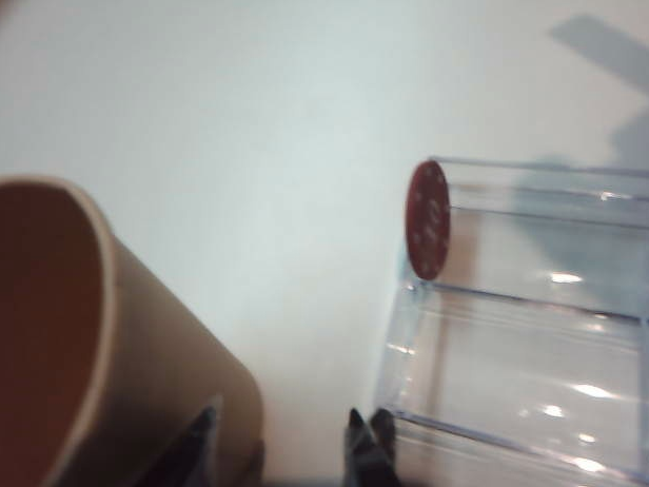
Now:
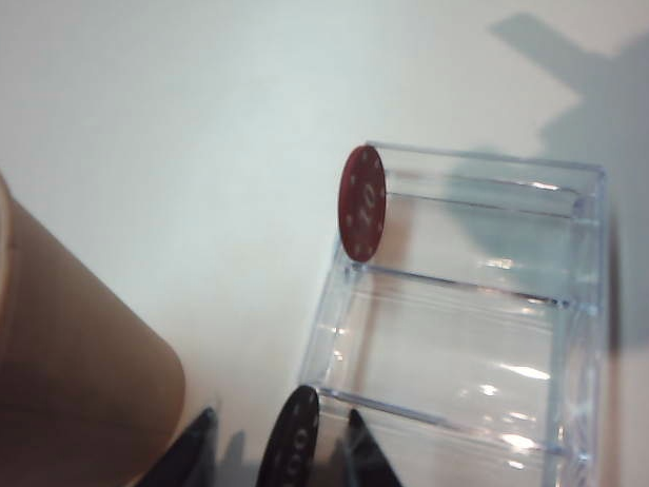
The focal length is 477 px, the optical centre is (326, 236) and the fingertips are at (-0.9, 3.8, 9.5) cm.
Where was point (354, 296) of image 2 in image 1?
[423, 315]
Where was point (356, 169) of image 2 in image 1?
[421, 185]
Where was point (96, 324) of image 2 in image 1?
[187, 350]
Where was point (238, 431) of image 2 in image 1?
[316, 453]
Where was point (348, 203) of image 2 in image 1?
[414, 221]
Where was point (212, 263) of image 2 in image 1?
[280, 281]
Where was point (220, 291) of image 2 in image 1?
[290, 310]
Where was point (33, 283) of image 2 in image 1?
[136, 318]
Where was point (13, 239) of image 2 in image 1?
[118, 277]
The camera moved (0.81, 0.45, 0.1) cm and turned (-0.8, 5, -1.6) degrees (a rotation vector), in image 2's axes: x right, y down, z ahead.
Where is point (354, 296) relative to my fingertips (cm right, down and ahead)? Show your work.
Match in image 1: (423, 315)
Lens distortion: small
Without the rotation = (423, 315) rotated by (0.8, -5, 1.6) degrees = (378, 309)
Parallax in x = 378 - 354 = 24 px
Pixels from centre = 378 - 326 = 52 px
Depth = (focal length * move right - pixels from centre * move ahead) / parallax = (477 * 0.81 - 52 * 0.1) / 24 = (386.37 - 5.2) / 24 = 381.17 / 24 = 15.9 cm
Right of the camera = (x - centre x) * depth / focal length = (354 - 326) * 15.9 / 477 = 0.9 cm
Down from the camera = (y - centre y) * depth / focal length = (296 - 236) * 15.9 / 477 = 2.0 cm
Offset = (right, down, depth) - fingertips = (0.9, 2.0, 15.9) - (-0.9, 3.8, 9.5) = (1.8, -1.8, 6.4) cm
Between the fingers? no
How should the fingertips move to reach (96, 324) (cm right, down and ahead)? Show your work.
Match in image 1: (187, 350)
Lens distortion: small
Without the rotation = (187, 350) rotated by (0.8, -5, 1.6) degrees = (138, 342)
Parallax in x = 138 - 96 = 42 px
Pixels from centre = 138 - 326 = -188 px
Depth = (focal length * move right - pixels from centre * move ahead) / parallax = (477 * 0.81 - (-188) * 0.1) / 42 = (386.37 - (-18.8)) / 42 = 405.17 / 42 = 9.6 cm
Right of the camera = (x - centre x) * depth / focal length = (96 - 326) * 9.6 / 477 = -4.6 cm
Down from the camera = (y - centre y) * depth / focal length = (324 - 236) * 9.6 / 477 = 1.8 cm
Offset = (right, down, depth) - fingertips = (-4.6, 1.8, 9.6) - (-0.9, 3.8, 9.5) = (-3.7, -2.0, 0.1) cm
Between the fingers? maybe
